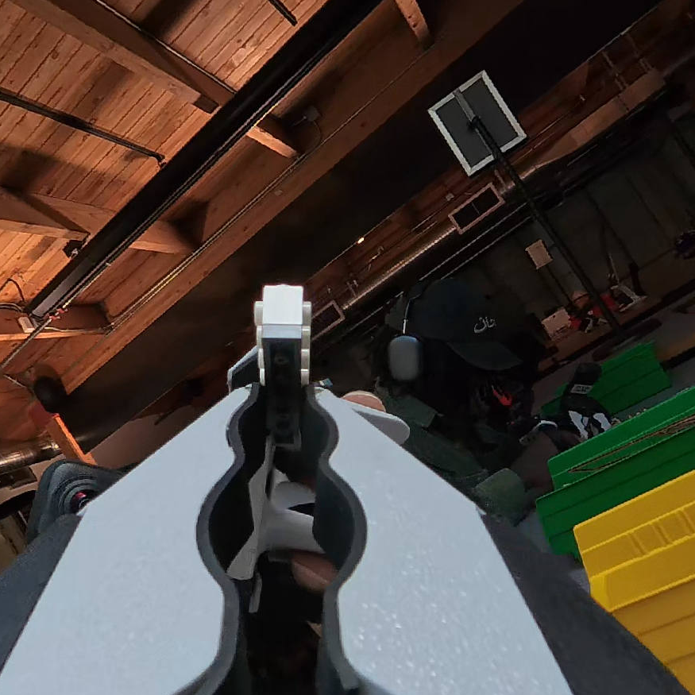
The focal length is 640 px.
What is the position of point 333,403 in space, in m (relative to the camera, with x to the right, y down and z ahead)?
(-0.003, 0.012, 0.124)

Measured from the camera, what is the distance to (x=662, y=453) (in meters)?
0.730

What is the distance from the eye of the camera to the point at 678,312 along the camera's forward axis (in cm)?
239.1

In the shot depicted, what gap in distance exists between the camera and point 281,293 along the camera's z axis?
0.433ft

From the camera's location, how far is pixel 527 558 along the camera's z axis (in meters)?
0.086

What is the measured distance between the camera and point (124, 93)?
393.8cm

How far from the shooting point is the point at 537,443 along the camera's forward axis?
1.293 m

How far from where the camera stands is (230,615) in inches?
2.89

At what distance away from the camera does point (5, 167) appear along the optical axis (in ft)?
12.503

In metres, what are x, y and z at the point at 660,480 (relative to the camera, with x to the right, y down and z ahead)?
(0.345, 0.160, 0.736)

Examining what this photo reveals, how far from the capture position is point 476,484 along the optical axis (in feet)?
3.659

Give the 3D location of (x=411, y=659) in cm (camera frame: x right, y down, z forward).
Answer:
(0.7, 3.6, 6.9)
